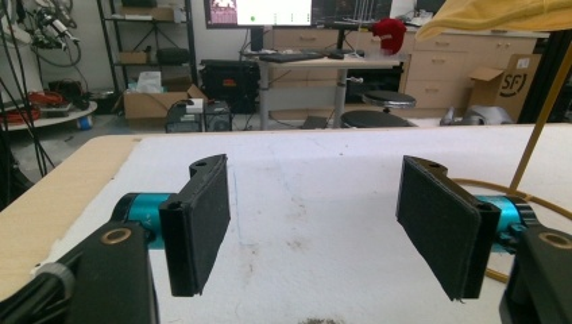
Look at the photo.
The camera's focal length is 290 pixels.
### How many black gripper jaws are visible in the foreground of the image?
There are two black gripper jaws visible in the foreground.

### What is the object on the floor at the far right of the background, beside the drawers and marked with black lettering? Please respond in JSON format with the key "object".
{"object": "cardboard box"}

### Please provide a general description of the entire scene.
The image shows a cluttered workshop or laboratory viewed from just behind a pair of open gripper jaws, which are positioned over a white, somewhat stained tabletop. In the background there are a desk with monitors, light wooden cabinets, shelving, cables and cardboard boxes. A yellow cloth-like item hangs at the upper right.

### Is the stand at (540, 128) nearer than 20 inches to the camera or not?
yes

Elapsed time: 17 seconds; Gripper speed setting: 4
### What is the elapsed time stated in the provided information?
The stated elapsed time is 17 seconds.

